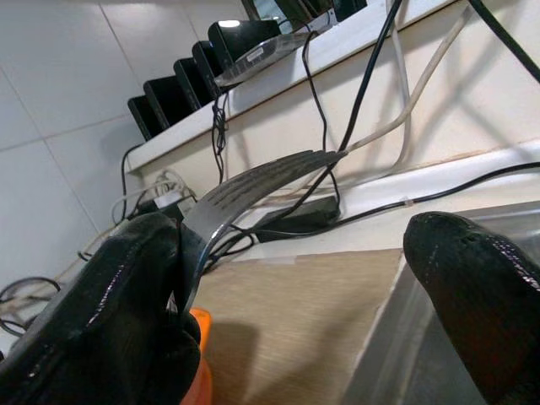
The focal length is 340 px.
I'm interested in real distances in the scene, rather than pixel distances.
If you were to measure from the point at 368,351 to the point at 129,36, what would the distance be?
96.7 centimetres

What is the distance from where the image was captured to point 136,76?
0.890 meters

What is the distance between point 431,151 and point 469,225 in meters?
0.378

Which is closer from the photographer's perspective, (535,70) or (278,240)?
(535,70)

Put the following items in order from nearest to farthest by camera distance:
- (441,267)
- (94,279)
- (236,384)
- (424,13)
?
(94,279) → (441,267) → (236,384) → (424,13)

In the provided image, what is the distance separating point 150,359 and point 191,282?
1.8 cm

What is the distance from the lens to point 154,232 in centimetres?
7.6

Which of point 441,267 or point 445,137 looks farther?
point 445,137

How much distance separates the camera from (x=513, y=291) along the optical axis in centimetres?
6.2

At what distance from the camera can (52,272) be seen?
66.9 cm

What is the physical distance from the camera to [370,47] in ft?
1.305

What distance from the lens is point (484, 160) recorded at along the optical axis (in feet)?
1.265

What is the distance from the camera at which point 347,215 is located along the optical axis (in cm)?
48.1

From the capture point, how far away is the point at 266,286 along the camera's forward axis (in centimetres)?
39.7

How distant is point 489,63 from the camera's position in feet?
1.138

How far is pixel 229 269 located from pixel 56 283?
383mm

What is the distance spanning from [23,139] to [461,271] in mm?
836

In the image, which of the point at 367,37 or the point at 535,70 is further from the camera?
the point at 367,37

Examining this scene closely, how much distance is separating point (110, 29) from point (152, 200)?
0.514 m

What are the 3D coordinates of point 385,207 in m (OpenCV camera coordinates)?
(0.150, 0.013, 0.440)

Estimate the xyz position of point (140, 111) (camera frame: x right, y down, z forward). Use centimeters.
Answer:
(-29.5, -19.5, 76.2)

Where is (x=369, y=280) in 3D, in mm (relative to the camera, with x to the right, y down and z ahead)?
(94, 78, 318)

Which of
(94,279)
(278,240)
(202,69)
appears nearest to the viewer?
(94,279)
